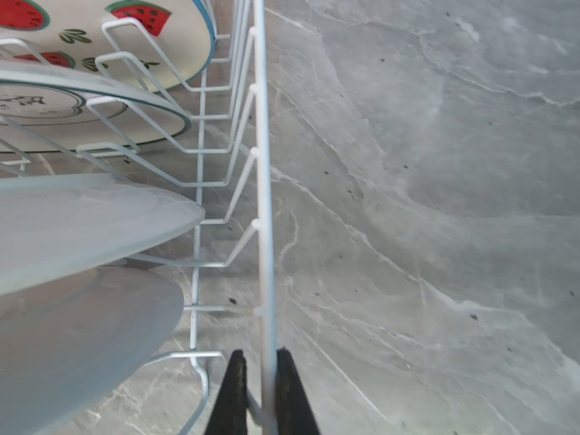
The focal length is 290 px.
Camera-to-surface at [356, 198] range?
8.4 inches.
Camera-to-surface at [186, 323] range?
7.8 inches.
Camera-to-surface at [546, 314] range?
7.6 inches.
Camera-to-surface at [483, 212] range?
8.2 inches.
